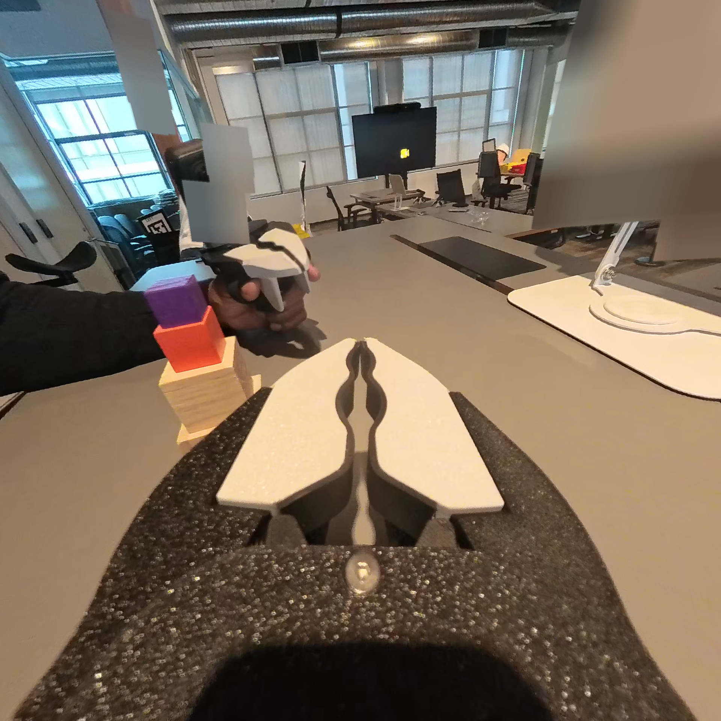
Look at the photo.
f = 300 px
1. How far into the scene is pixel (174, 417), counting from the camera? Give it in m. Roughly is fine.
Its depth is about 0.27 m.
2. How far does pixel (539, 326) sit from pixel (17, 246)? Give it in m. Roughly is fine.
3.52 m or so.
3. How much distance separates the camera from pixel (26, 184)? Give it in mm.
Close to 2594 mm.
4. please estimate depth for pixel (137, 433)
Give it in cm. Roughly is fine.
Approximately 26 cm.
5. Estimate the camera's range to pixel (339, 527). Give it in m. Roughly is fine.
That's 0.18 m.
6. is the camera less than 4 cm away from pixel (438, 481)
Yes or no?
no
